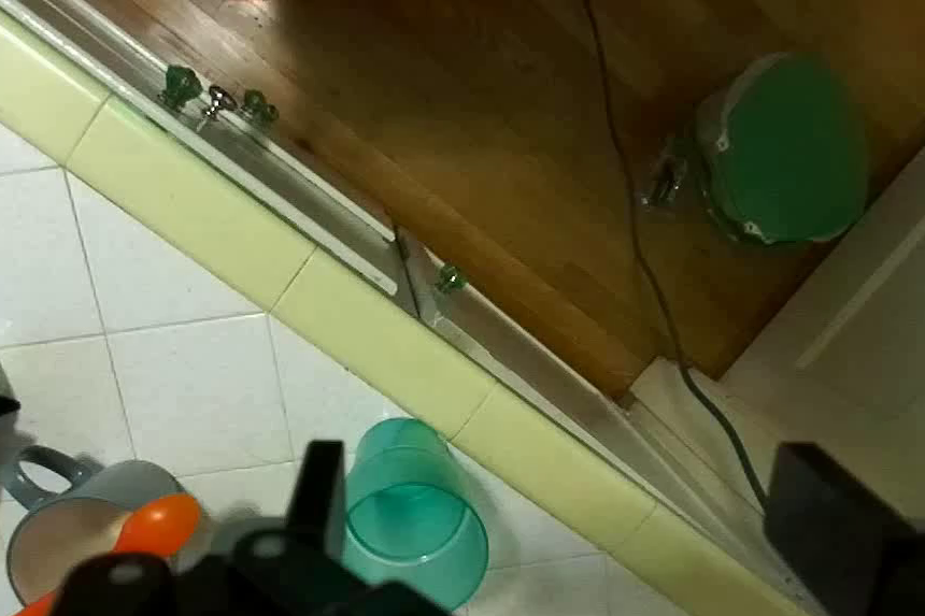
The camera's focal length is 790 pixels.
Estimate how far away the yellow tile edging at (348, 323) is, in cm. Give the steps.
Real size: about 5.6 cm
Opposite edges: (327, 354), (374, 288)
Size in the image = sqrt((374 - 327)^2 + (354 - 288)^2) = 81 px
Distance from the camera = focal length * real size / size in the image = 790 * 5.6 / 81 = 54.6 cm
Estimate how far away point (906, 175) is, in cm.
138.9
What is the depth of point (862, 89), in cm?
135.9
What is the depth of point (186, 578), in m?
0.115
